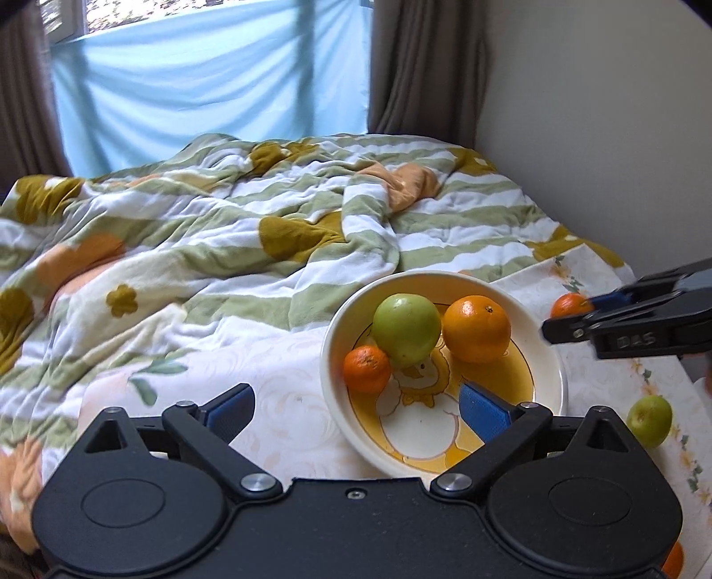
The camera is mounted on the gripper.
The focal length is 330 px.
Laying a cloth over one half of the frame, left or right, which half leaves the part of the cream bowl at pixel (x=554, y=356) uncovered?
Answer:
Left.
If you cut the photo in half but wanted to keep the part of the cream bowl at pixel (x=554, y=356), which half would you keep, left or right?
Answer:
Right.
